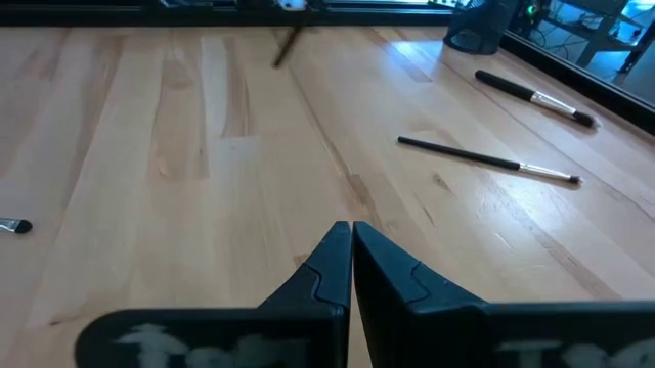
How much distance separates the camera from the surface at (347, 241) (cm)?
The surface at (347, 241) appears at a camera distance of 8.8 cm.
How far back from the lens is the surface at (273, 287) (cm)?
Relative to the camera, the surface at (273, 287) sits at a depth of 18.1 cm.
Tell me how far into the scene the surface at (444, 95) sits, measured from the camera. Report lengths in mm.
The estimated depth of the surface at (444, 95) from the camera is 373 mm.
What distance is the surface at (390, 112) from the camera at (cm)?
Looking through the camera, the surface at (390, 112) is about 33.3 cm away.
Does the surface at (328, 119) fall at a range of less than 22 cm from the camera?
no
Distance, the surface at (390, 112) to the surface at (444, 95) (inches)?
Going straight from the surface at (390, 112) to the surface at (444, 95) covers 3.3 in.
